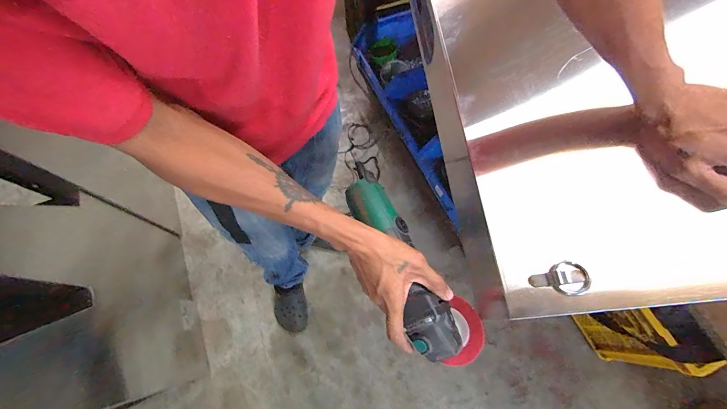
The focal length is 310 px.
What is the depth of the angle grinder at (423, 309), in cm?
42.0
